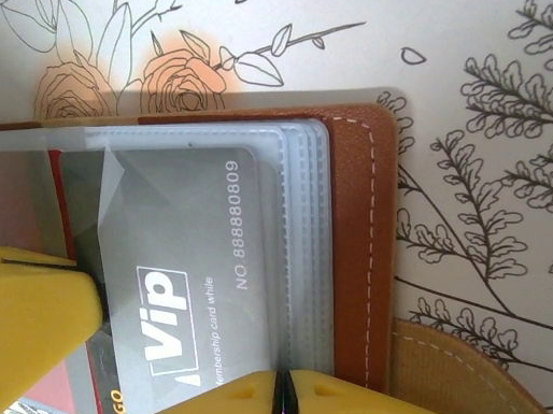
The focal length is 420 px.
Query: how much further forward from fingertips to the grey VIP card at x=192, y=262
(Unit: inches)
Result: Approx. 0.4 in
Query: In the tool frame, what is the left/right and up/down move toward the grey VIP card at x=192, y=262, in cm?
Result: Left 2.0 cm, then up 2.6 cm
